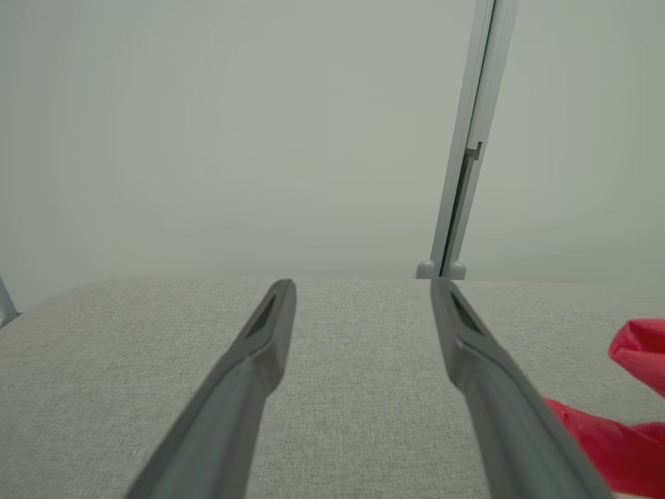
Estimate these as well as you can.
**Guess how far the point at [575, 247] is from the lens.**
About 73.3 centimeters.

**Guess how far the point at [267, 470] is from the lens.**
About 19.9 centimeters.

**Guess how far the point at [183, 185] is from the lens.**
About 70.1 centimeters.

